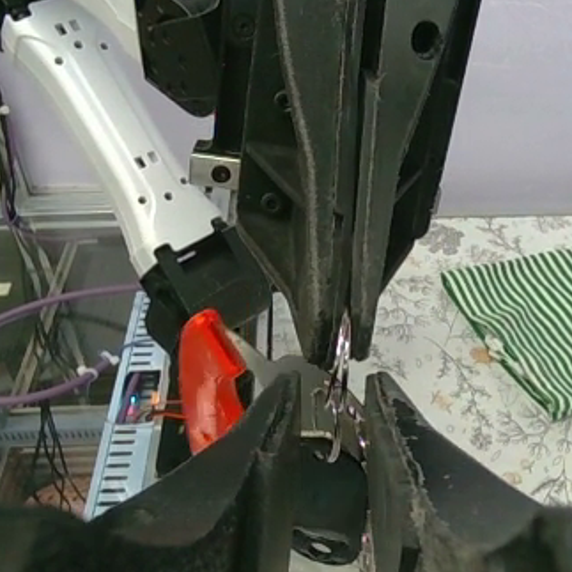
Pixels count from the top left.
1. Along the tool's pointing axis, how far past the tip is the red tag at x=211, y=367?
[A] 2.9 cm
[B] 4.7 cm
[A]
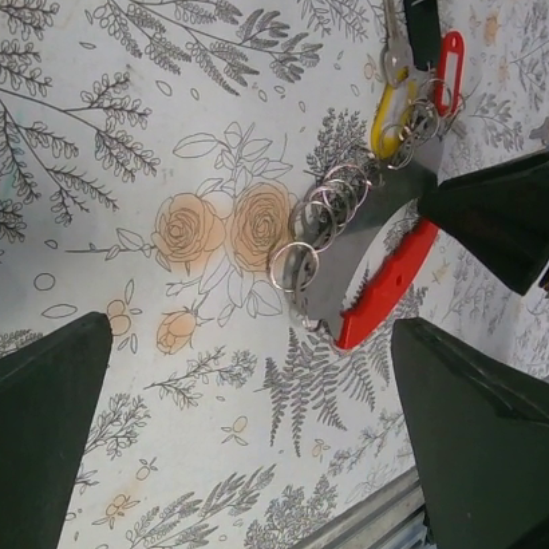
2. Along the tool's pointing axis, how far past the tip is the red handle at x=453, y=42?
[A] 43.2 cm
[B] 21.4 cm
[B]
